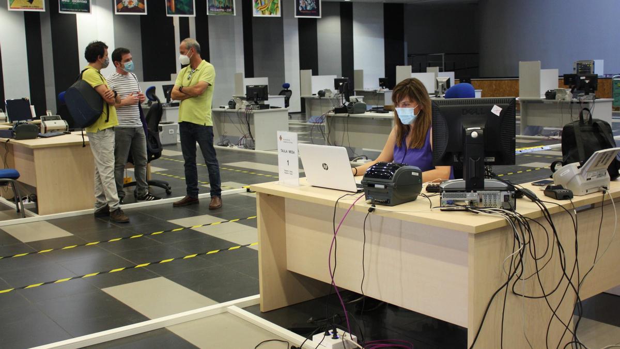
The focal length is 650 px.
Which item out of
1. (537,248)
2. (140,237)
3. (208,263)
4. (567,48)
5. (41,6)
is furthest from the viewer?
(567,48)

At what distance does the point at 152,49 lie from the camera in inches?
668

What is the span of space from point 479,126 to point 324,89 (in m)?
12.0

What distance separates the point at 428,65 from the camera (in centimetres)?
2523

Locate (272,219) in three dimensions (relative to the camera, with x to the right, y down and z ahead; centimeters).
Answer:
(-21, 26, 368)

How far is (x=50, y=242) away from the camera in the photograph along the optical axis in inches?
209

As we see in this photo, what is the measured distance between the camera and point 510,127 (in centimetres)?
290

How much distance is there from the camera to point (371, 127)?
9.91m

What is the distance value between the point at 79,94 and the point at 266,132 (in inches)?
247

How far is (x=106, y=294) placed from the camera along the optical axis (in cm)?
398

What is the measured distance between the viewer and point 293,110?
69.3 feet

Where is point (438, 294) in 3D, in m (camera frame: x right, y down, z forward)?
(0.55, 0.51, 2.79)

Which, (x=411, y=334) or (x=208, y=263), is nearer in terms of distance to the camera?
(x=411, y=334)

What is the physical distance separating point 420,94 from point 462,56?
23.4 m

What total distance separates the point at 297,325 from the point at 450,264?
3.51 ft

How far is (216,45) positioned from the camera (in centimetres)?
1817

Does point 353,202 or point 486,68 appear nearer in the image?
point 353,202

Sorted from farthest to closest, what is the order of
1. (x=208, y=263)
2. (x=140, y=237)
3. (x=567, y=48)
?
(x=567, y=48) > (x=140, y=237) > (x=208, y=263)

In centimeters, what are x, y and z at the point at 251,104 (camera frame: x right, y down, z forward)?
(-106, -128, 1188)

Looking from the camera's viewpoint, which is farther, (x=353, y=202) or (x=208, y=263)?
(x=208, y=263)

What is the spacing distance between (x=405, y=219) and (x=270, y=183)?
116 centimetres

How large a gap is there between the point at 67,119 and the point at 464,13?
21.5m

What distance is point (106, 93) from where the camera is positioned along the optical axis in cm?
561
